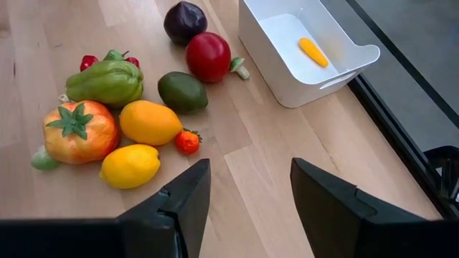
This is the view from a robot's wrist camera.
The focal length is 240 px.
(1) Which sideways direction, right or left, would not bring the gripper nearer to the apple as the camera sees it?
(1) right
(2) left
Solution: (1)
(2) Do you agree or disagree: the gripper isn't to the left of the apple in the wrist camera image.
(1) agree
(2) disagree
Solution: (1)
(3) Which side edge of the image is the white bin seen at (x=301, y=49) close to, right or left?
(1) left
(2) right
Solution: (2)
